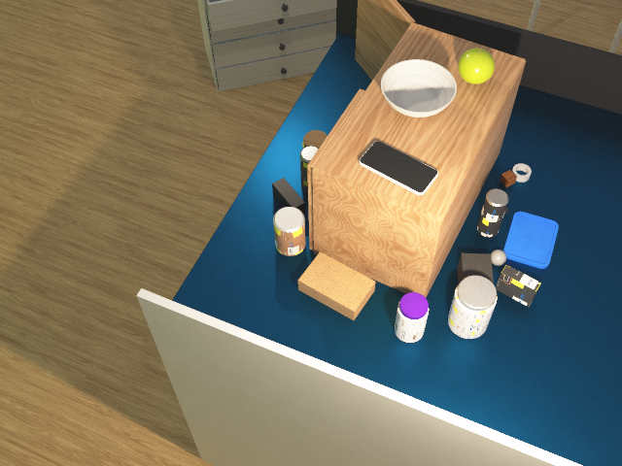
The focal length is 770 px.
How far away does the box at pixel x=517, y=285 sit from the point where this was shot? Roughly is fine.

1.7 metres

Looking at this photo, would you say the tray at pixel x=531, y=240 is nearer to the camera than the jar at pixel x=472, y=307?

No

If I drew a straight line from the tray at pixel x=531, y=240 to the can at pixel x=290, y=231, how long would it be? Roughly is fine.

0.6 metres

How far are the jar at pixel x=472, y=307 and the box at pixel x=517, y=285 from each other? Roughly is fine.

0.2 metres

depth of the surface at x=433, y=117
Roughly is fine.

1.7 metres

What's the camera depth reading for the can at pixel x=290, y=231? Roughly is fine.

1.8 metres

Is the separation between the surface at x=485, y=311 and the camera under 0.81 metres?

No

